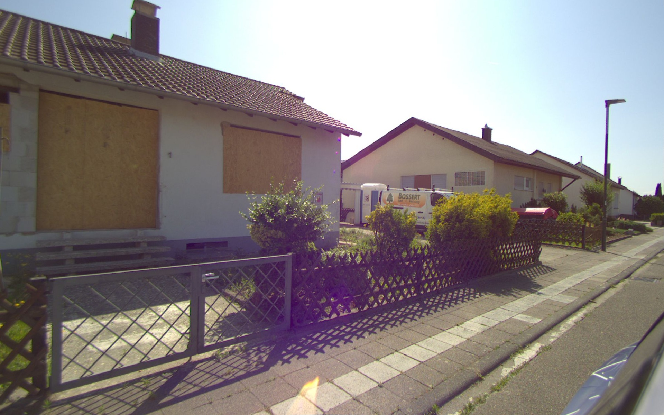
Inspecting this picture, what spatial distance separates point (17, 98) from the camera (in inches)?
229

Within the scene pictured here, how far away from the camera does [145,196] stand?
7404mm

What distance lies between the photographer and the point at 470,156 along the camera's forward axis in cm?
1905

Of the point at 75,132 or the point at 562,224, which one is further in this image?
the point at 562,224

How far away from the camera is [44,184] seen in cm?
632

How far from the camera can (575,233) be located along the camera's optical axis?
1373 centimetres

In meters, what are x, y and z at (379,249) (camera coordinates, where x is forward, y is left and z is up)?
(7.76, -1.17, -0.99)

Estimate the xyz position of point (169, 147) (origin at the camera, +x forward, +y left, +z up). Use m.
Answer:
(7.46, 3.42, 1.17)

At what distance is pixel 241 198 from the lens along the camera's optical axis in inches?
337

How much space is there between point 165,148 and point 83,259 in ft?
8.53

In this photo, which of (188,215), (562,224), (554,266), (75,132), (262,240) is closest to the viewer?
(262,240)

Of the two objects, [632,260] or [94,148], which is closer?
[94,148]

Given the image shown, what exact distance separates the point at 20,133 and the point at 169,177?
2.49 meters

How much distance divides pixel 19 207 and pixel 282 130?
18.5ft

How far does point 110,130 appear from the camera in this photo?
6.95 m

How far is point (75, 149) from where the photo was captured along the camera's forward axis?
6.61 m

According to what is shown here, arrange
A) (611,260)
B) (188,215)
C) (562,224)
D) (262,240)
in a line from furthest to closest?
1. (562,224)
2. (611,260)
3. (188,215)
4. (262,240)

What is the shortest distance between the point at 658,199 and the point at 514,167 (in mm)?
42411

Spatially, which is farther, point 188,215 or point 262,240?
point 188,215

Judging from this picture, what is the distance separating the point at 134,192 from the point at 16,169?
1.90 meters

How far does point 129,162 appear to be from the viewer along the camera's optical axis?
283 inches

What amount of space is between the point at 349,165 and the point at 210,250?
1904 cm

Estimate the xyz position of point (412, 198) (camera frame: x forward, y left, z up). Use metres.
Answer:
(15.19, -3.77, 0.23)
